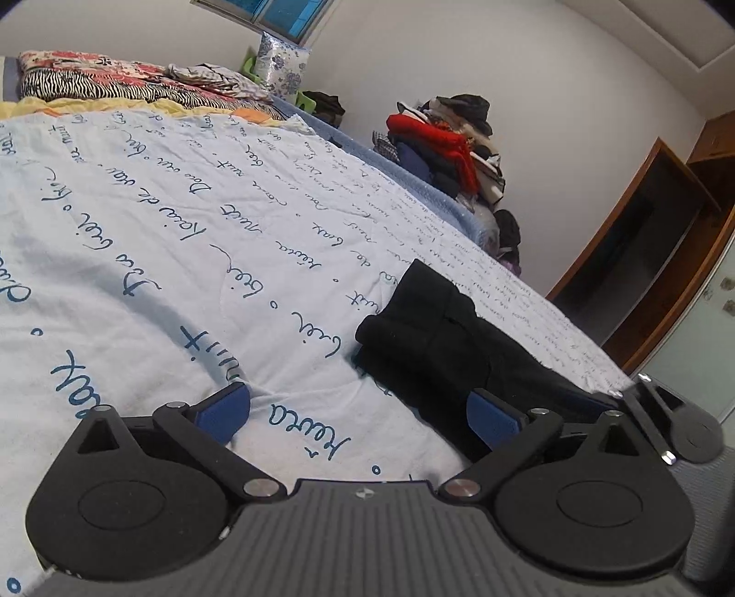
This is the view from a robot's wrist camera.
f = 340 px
**Question:** Which of the bedsheet at [152, 239] and point [331, 34] is at the greater distance from the camera?
(A) the bedsheet at [152, 239]
(B) point [331, 34]
**Answer:** B

**Question:** Along the viewing direction, how far away is point [553, 220]?
(A) 3.4 ft
(B) 7.3 ft
(C) 1.6 ft
(D) 0.7 ft
**Answer:** B

**Question:** Give me the depth of point [187, 385].
(A) 0.4 ft
(B) 0.8 ft
**Answer:** A

